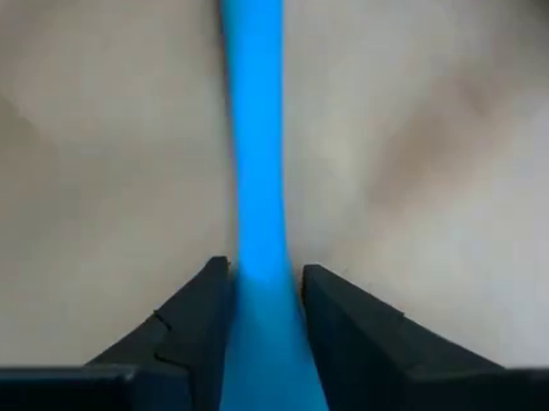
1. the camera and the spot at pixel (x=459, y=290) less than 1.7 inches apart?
no
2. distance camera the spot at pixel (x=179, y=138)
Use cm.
8.9 centimeters
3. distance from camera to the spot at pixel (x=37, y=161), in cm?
8.4 centimeters
